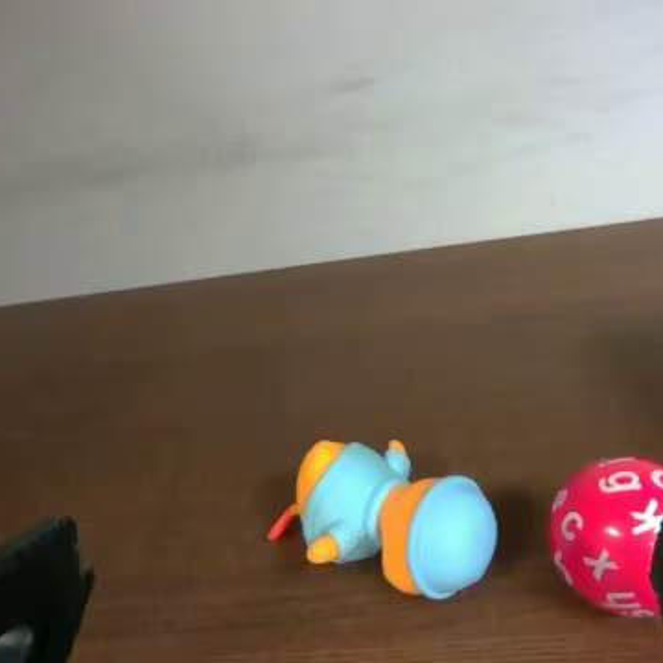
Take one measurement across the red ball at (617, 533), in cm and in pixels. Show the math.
Real size ≈ 6.2 cm
Opposite edges: (585, 596), (654, 462)
Apparent size = √((654 - 585)² + (596 - 462)²) = 151 px
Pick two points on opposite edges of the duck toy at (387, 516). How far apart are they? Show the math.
Real size ≈ 9.9 cm
Opposite edges: (298, 474), (486, 563)
Apparent size = √((486 - 298)² + (563 - 474)²) = 208 px
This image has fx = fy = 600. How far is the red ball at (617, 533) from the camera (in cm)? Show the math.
Distance from the camera = focal length · real size / apparent size = 600 · 6.2 / 151 = 24.6 cm
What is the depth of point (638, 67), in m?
0.533
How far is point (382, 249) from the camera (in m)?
0.623
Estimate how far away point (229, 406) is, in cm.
43.1
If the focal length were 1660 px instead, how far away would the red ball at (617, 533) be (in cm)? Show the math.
Distance from the camera = focal length · real size / apparent size = 1660 · 6.2 / 151 = 68.2 cm
